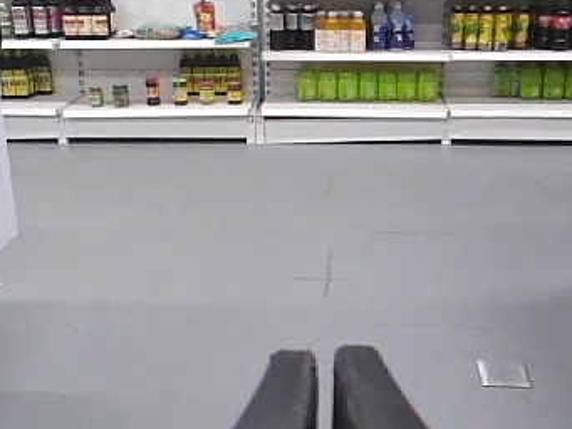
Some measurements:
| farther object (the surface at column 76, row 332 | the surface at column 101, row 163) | surface at column 101, row 163 |
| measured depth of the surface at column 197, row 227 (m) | 2.9 |
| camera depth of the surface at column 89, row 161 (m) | 3.7 |
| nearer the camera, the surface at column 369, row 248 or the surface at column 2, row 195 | surface at column 2, row 195 |
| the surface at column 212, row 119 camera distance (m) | 3.9 |
